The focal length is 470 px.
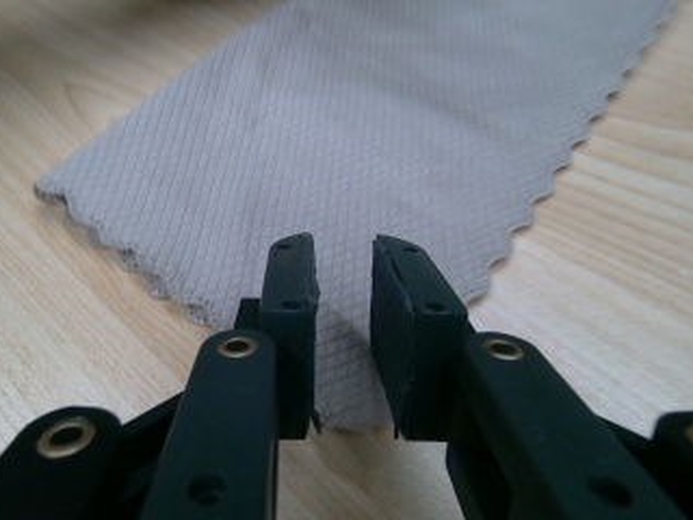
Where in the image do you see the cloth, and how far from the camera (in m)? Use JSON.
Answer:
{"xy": [367, 131], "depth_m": 0.158}

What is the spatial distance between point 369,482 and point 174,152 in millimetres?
115

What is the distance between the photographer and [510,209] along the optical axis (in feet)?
0.461

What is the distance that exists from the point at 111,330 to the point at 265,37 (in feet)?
0.434

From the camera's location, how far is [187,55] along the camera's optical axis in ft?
0.605

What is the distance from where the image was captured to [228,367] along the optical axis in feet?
0.206

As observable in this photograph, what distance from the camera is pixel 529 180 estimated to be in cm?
14.6

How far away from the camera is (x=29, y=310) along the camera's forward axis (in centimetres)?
12.2

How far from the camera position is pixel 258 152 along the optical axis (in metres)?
0.153

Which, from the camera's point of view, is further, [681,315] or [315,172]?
[315,172]

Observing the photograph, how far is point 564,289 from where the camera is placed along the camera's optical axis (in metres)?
0.127

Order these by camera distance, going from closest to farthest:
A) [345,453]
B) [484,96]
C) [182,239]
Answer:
[345,453] → [182,239] → [484,96]

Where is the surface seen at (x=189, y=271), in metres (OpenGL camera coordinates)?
(-0.043, -0.003, -0.126)

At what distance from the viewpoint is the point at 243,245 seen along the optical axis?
12.5 centimetres

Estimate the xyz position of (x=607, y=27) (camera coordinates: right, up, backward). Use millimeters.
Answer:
(101, 91, -192)

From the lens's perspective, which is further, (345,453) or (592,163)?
(592,163)

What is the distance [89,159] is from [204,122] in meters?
0.040

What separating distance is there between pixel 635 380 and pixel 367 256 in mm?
68
